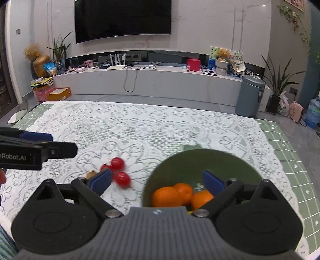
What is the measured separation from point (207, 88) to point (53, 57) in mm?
2198

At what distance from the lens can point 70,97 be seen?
1.680m

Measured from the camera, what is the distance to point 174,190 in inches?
8.12

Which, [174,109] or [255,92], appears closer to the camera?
[174,109]

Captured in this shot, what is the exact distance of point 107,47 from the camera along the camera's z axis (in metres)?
1.545

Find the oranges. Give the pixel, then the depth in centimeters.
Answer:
(174, 195), 19.9 centimeters

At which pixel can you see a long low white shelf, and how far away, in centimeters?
(160, 80), 147.8 centimeters

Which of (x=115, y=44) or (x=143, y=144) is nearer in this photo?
(x=143, y=144)

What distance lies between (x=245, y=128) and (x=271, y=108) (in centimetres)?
147.4

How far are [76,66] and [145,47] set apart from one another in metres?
1.058

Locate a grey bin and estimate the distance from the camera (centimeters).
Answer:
(250, 96), 116.8 centimeters

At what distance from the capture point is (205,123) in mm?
465

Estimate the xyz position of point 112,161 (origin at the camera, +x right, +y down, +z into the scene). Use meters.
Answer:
(-0.094, 0.056, 0.298)

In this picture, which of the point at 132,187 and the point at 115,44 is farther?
the point at 115,44

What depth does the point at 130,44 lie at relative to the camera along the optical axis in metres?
1.503

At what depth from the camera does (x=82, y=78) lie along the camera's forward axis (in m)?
1.586

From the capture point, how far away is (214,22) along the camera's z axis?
1.189 m

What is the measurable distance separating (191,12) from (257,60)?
3.068 feet

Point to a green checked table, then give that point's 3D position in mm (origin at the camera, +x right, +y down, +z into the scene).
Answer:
(284, 148), at (419, 44, 362)

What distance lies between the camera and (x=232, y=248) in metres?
0.032

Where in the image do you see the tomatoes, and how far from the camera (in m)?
[118, 163], 0.296 m

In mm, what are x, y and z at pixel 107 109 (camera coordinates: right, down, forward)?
(-187, -94, 530)
